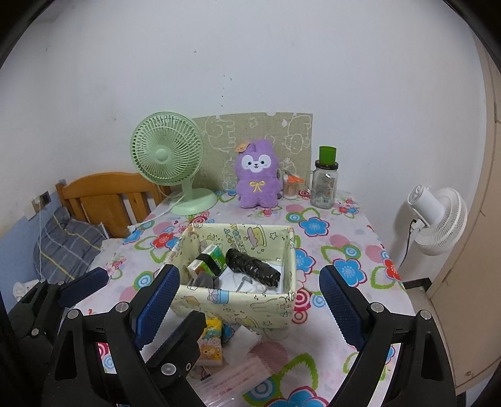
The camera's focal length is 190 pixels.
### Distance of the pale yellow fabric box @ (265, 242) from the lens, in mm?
351 mm

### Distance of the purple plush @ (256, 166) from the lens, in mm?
572 mm

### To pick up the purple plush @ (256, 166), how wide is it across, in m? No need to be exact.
0.12 m

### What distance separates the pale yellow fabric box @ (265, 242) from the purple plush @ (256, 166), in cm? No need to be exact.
30 cm

